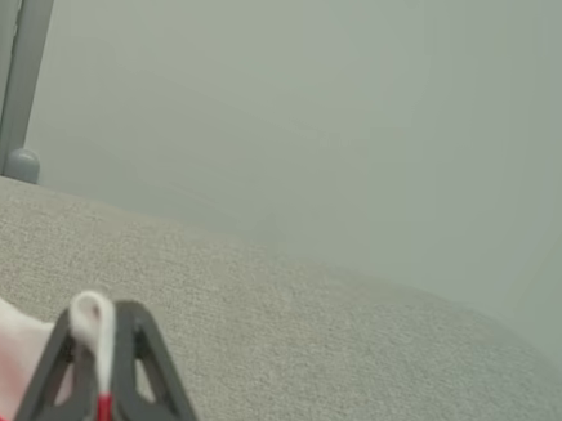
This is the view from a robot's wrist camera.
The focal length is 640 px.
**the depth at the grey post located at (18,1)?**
60.0 centimeters

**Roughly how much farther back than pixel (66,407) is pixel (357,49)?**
63.4 centimeters

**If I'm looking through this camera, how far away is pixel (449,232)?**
83.6 centimeters

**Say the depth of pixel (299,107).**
72.3 centimeters

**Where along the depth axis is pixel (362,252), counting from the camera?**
82.8 centimeters

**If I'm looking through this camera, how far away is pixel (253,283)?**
36.6 centimeters

